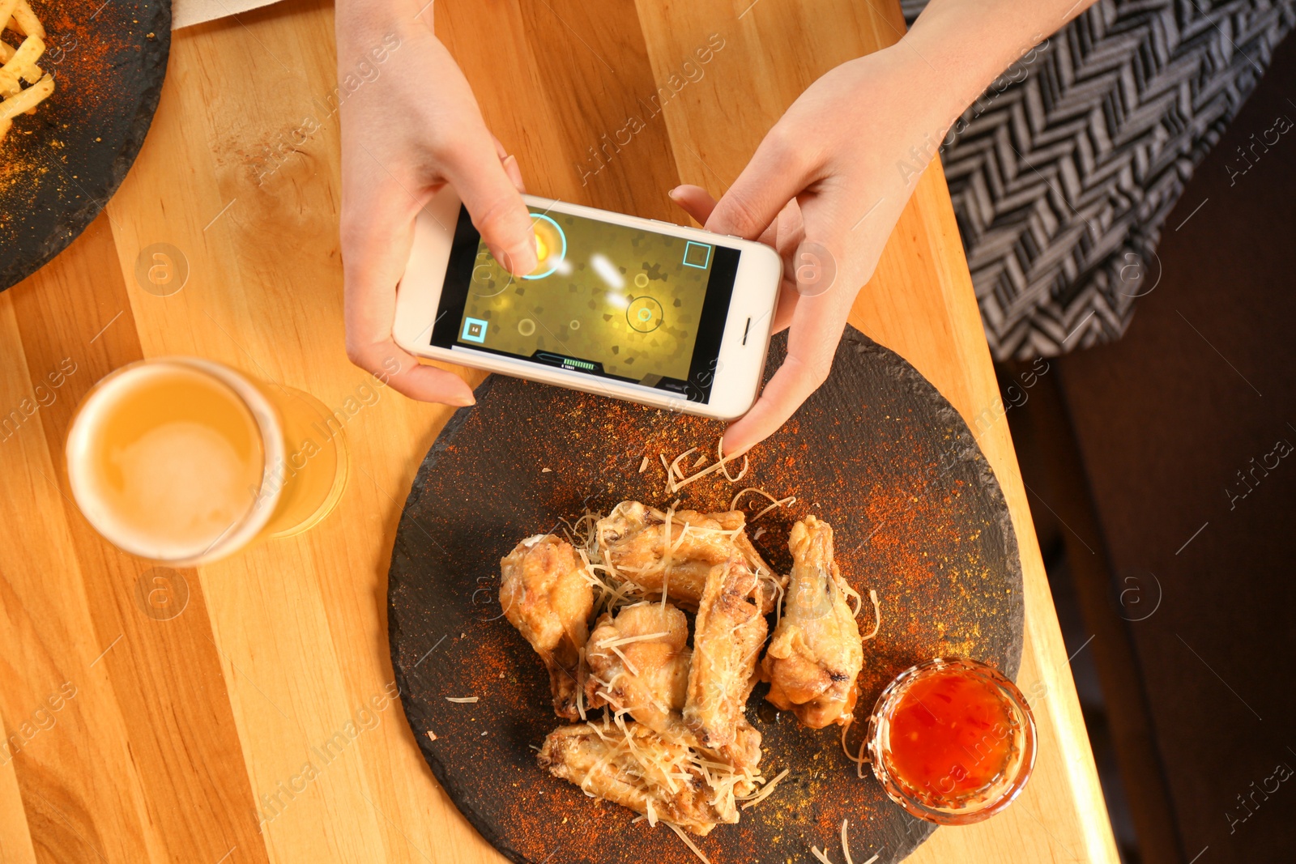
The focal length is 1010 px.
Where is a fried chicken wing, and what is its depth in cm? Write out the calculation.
Position in the image: (643, 772)
Edges: (544, 738), (736, 809)
Apparent size = sqrt((736 - 544)^2 + (809 - 738)^2) = 205 px
Real size ≈ 8.2 cm
Distance = focal length * real size / apparent size = 1010 * 8.2 / 205 = 40.4 cm
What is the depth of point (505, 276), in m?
0.392
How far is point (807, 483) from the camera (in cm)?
44.5
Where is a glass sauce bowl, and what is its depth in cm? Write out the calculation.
Position in the image: (952, 741)
Edges: (887, 686), (1016, 796)
Apparent size = sqrt((1016 - 887)^2 + (796 - 686)^2) = 170 px
Real size ≈ 6.9 cm
Distance = focal length * real size / apparent size = 1010 * 6.9 / 170 = 41.0 cm
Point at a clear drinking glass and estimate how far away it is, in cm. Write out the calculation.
Position in the image: (201, 459)
Edges: (66, 456), (347, 464)
Apparent size = sqrt((347 - 66)^2 + (464 - 456)^2) = 281 px
Real size ≈ 10.8 cm
Distance = focal length * real size / apparent size = 1010 * 10.8 / 281 = 38.8 cm
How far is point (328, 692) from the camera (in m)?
0.440
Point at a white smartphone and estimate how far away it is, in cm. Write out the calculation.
Position in the image: (595, 306)
Edges: (401, 283), (770, 325)
Apparent size = sqrt((770 - 401)^2 + (325 - 283)^2) = 371 px
Real size ≈ 14.5 cm
Distance = focal length * real size / apparent size = 1010 * 14.5 / 371 = 39.5 cm
